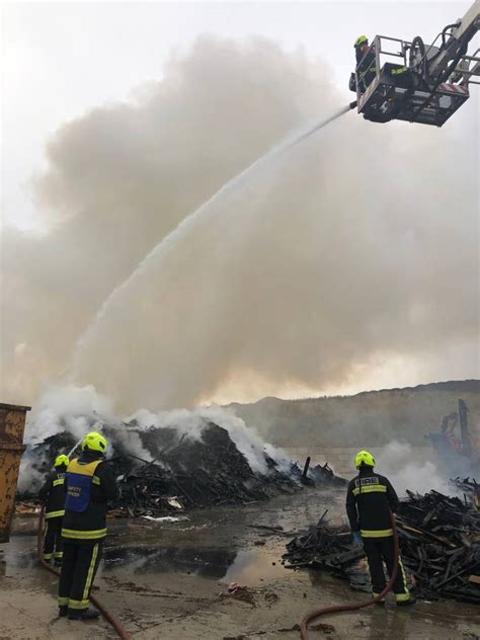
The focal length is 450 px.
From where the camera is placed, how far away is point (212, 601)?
522 cm

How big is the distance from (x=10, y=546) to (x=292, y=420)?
56.1 metres

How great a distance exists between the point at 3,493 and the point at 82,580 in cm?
199

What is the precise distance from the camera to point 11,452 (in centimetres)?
570

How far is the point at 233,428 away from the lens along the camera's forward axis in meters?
19.8

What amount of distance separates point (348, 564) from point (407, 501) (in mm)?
2744

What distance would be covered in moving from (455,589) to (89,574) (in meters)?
4.40

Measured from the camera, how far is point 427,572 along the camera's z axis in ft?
20.1

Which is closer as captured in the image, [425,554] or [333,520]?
[425,554]

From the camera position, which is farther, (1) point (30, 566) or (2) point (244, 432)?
(2) point (244, 432)

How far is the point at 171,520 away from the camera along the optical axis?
10914 mm

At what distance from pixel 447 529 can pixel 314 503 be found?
7954mm

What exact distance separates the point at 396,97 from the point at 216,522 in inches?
433

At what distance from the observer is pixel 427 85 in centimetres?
1004

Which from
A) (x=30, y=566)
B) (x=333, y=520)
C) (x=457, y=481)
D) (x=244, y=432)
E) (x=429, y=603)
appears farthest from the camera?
(x=244, y=432)

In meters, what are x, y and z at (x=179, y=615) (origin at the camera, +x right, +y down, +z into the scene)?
(-0.63, 3.09, 4.67)

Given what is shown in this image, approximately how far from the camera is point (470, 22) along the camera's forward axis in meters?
9.73

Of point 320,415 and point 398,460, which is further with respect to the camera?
point 320,415

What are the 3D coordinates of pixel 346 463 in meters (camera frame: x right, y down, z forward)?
(9.28, 12.45, 38.75)

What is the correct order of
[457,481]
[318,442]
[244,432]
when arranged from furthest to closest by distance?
[318,442] > [244,432] > [457,481]

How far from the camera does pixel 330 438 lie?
56.6m

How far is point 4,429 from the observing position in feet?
18.6

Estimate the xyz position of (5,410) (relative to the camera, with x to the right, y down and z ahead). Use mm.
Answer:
(-3021, 1168, 5746)
